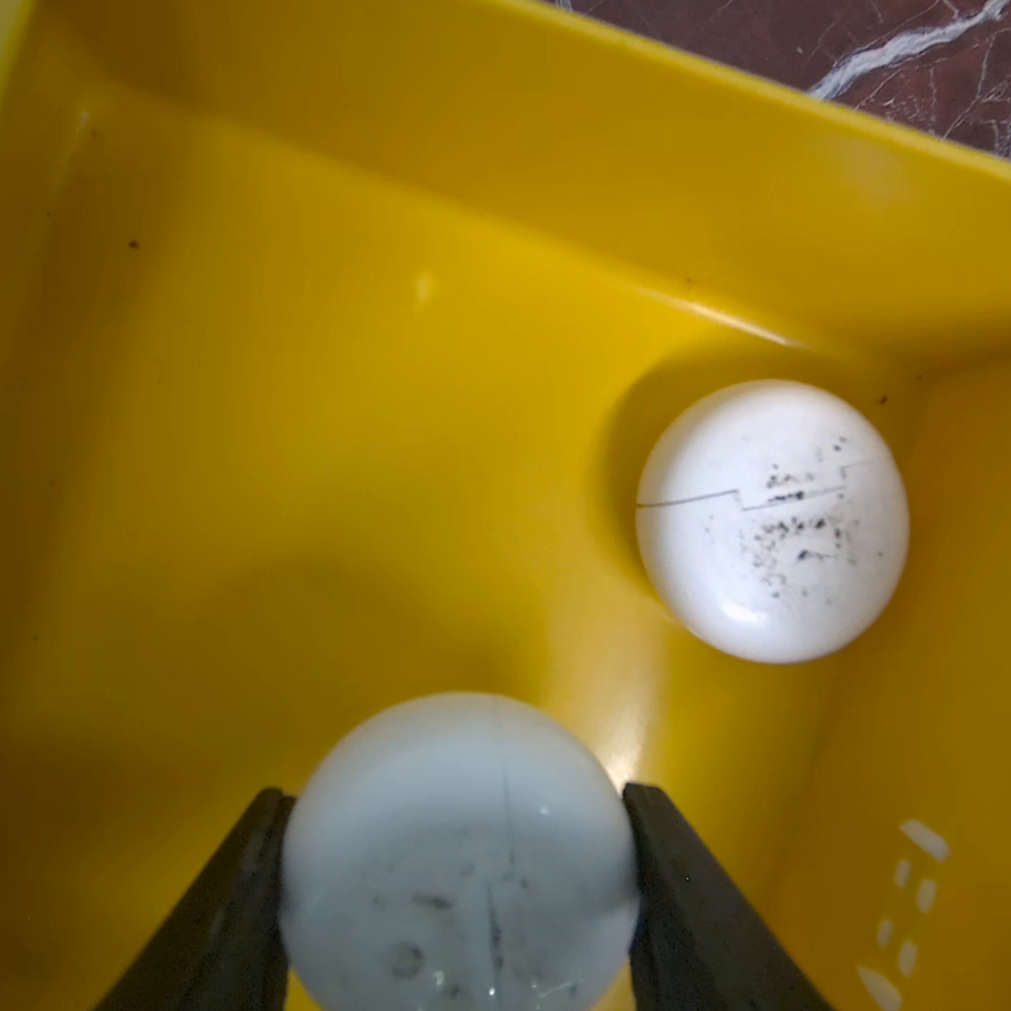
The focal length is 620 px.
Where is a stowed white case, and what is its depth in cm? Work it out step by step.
Pixel: (772, 519)
Endpoints: (650, 578), (897, 468)
Span in the image = √((897 - 650)² + (578 - 468)²) = 270 px
True span ≈ 4.7 cm
Depth = focal length × true span / span in the image = 620 × 4.7 / 270 = 10.8 cm
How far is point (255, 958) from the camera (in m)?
0.077
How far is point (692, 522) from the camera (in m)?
0.111
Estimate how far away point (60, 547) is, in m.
0.130
